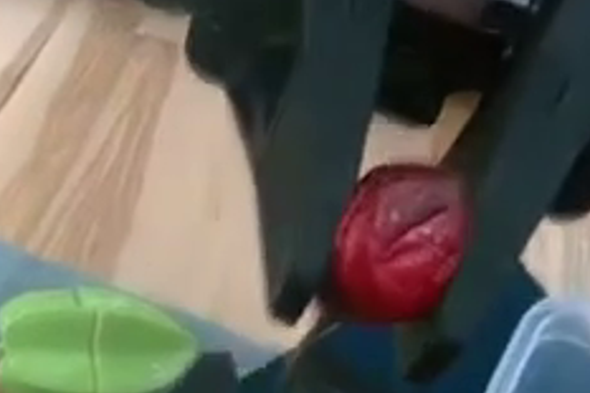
Question: What gripper opening do I need for the small red berry?
(A) 3.1 inches
(B) 1.4 inches
(C) 0.6 inches
(D) 6.7 inches
Answer: C

Question: I want to know how far the small red berry is from the camera.
(A) 8.5 inches
(B) 4.1 inches
(C) 17.8 inches
(D) 37.0 inches
Answer: B

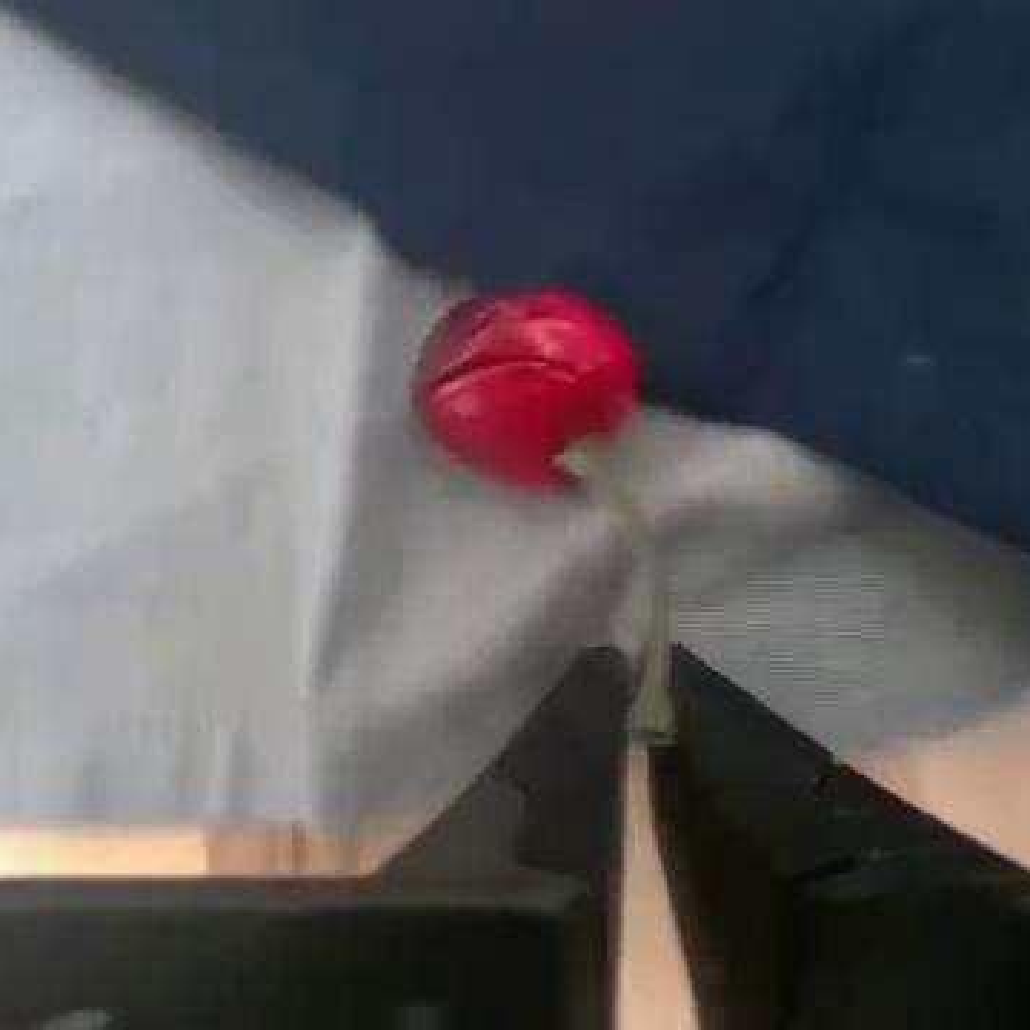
Question: What gripper opening do I need for the red cherry?
(A) 0.8 inches
(B) 0.4 inches
(C) 0.1 inches
(D) 0.2 inches
Answer: A

Question: I want to know how far the red cherry is from the camera.
(A) 1.2 inches
(B) 2.1 inches
(C) 0.7 inches
(D) 3.7 inches
Answer: D

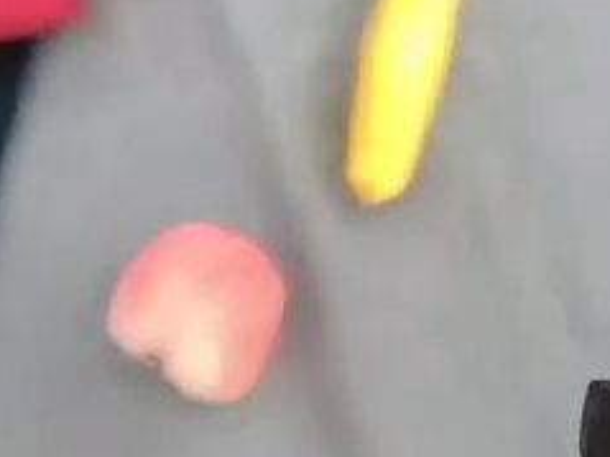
Question: What gripper opening do I need for the pink fruit?
(A) 13.3 inches
(B) 1.3 inches
(C) 2.8 inches
(D) 6.1 inches
Answer: B

Question: I want to know how far the pink fruit is from the camera.
(A) 3.1 inches
(B) 5.9 inches
Answer: B

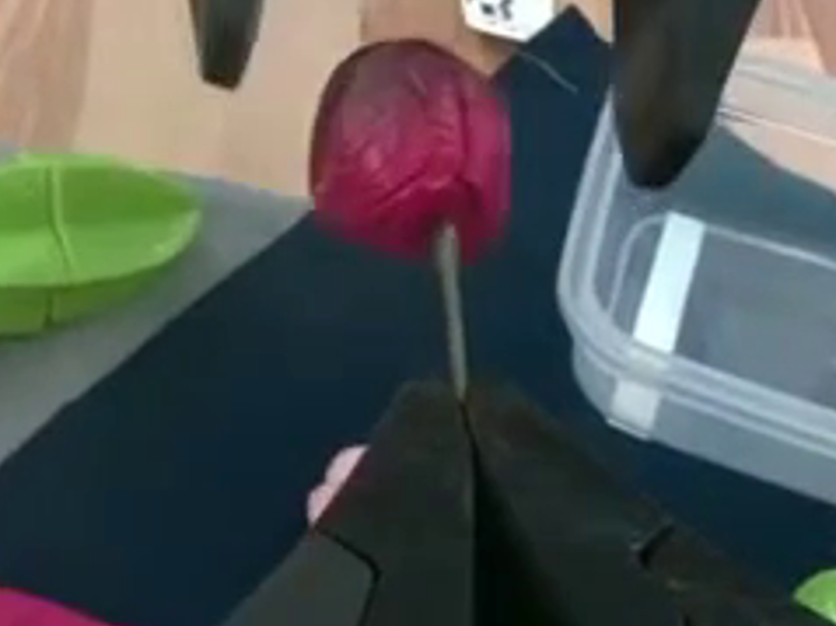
Question: What gripper opening do I need for the cherry?
Answer: 0.8 inches

Question: I want to know how far the cherry is from the camera.
(A) 2.7 inches
(B) 6.9 inches
(C) 4.3 inches
Answer: C

